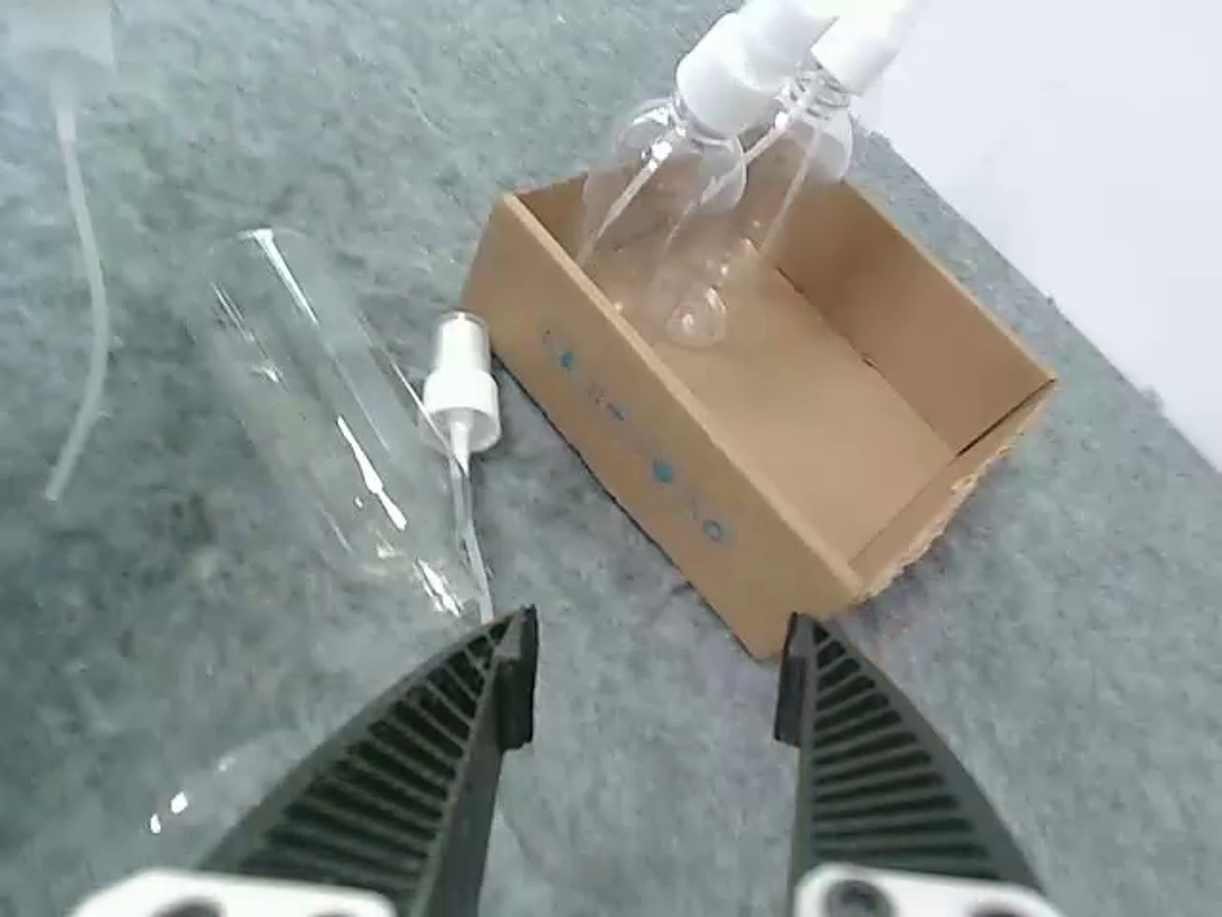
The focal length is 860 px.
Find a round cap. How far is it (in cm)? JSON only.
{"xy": [722, 86], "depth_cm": 25.7}
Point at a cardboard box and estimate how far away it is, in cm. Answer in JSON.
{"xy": [795, 459], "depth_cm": 34.8}
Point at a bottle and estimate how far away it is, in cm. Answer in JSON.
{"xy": [676, 148], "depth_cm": 28.0}
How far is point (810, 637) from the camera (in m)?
0.12
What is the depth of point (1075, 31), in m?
0.48
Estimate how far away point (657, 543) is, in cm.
28.8
